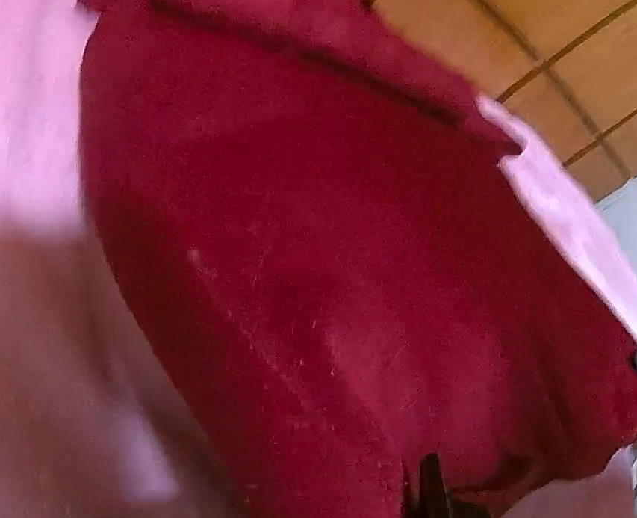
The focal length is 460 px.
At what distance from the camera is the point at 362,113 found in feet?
1.00

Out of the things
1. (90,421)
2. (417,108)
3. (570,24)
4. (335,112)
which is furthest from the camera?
(570,24)

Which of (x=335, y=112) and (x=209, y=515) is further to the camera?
(x=335, y=112)

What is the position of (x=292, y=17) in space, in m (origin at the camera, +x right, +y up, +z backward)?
(-0.024, 0.176, -0.300)

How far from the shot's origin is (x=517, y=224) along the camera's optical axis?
33.2 cm

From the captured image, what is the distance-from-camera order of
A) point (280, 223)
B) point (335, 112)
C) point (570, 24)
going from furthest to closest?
point (570, 24), point (335, 112), point (280, 223)

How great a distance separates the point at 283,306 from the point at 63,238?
0.07 m

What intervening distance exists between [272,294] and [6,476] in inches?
3.89

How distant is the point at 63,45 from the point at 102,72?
1.21 inches

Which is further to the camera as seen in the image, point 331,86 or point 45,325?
point 331,86

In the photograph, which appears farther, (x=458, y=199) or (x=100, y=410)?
(x=458, y=199)

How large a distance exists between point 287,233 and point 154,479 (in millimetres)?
104

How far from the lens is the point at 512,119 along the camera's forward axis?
2.908 ft

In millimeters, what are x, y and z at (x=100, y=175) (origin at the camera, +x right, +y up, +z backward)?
(-75, 32, -145)

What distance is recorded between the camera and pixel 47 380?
0.10 metres

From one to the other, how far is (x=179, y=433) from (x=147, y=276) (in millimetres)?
44

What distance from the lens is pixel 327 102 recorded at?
28.4 centimetres

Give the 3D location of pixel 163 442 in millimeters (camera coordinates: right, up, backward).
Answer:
(-42, -45, -108)

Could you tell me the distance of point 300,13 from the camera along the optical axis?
12.13 inches

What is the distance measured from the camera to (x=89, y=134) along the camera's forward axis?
0.15 meters

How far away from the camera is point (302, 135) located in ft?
0.78

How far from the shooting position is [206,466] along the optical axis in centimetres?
11.1

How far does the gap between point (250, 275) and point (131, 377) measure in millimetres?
52
